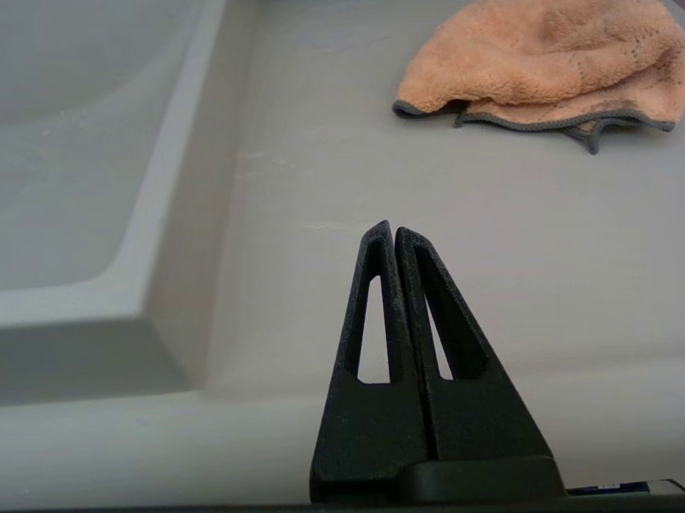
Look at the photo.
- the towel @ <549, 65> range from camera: 27.3cm.
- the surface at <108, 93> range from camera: 39.1cm.
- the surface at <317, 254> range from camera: 23.4cm.
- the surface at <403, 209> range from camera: 24.9cm.
